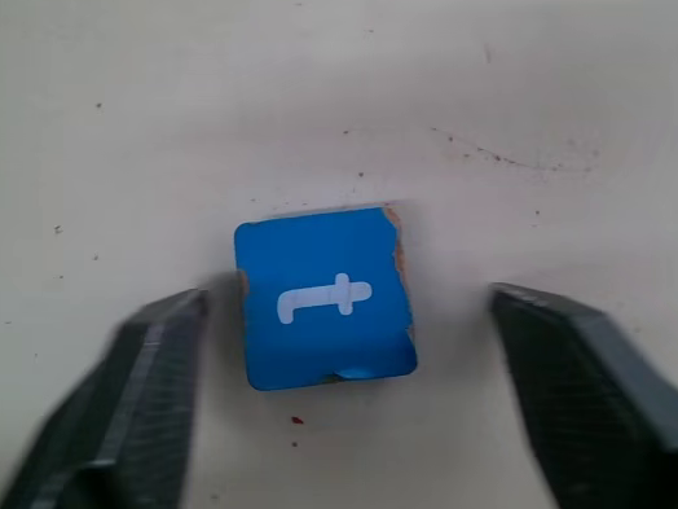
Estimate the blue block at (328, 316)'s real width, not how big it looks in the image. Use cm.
3.1
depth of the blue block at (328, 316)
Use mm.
98
